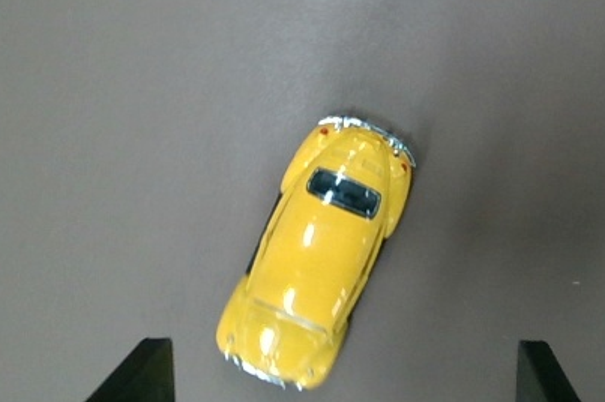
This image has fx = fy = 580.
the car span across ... 4.1 centimetres
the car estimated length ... 10.4 centimetres
